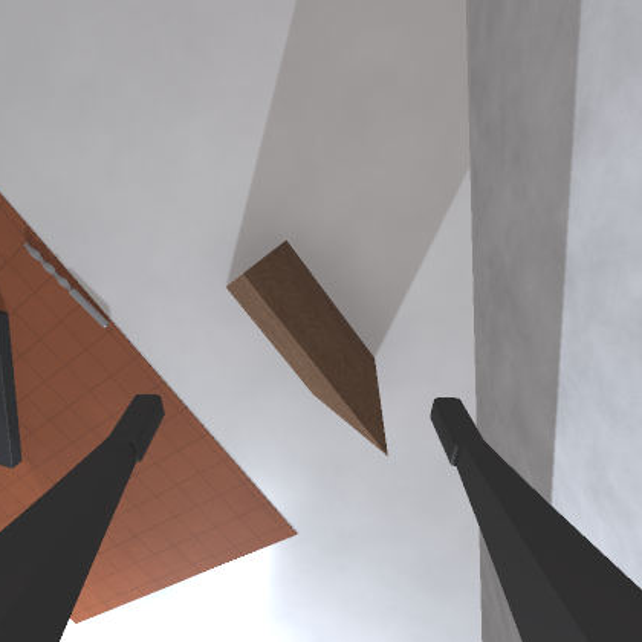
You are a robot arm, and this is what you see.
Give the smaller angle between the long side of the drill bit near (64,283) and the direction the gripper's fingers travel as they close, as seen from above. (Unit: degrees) Around 49 deg
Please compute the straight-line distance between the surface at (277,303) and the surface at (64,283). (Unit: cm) Around 18.9 centimeters
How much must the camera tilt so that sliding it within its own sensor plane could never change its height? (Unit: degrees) Around 21 deg
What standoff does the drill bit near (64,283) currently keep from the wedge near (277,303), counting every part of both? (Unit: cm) Around 9.4 centimeters
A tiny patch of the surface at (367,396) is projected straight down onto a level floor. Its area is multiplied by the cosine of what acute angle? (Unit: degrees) Around 90 deg
